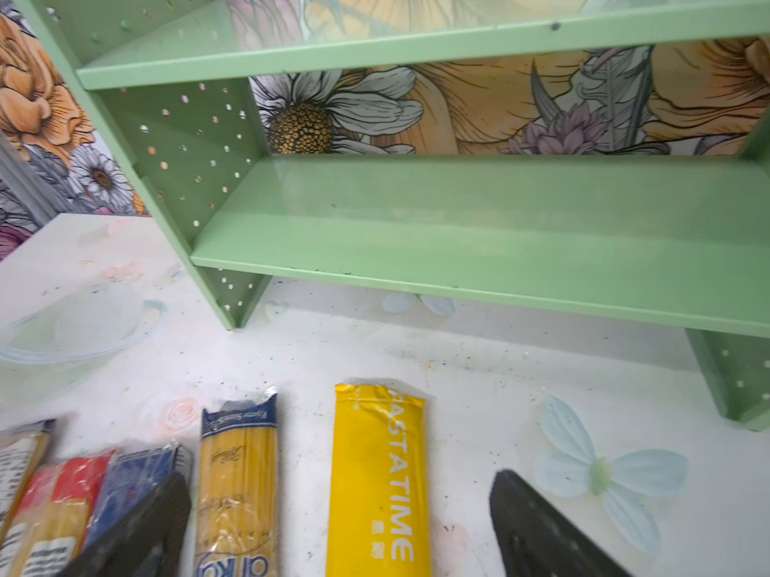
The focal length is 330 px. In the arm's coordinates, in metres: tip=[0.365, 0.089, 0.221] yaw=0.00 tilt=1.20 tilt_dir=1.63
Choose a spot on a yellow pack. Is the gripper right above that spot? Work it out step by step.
Yellow pack: at (379, 513)
Going straight down, the gripper lands at: (378, 562)
Gap right in the picture ~ 0.004 m
Gap up in the picture ~ 0.027 m
Picture right, in the arm's axes = (cos(yaw), sin(yaw)) = (cos(0.00), sin(0.00)) = (1.000, 0.000)
Picture up, in the arm's axes = (-sin(yaw), cos(yaw)) = (0.000, 1.000)
Move = gap right * picture right + gap up * picture up = 0.004 * (1.000, 0.000) + 0.027 * (0.000, 1.000) = (0.004, 0.027) m
Goal = tip + move = (0.365, 0.089) + (0.004, 0.027) = (0.369, 0.116) m
Length of the move = sqrt(0.004**2 + 0.027**2) = 0.027 m
Lined up (within 0.02 m)? 0.027 >= 0.02, so no
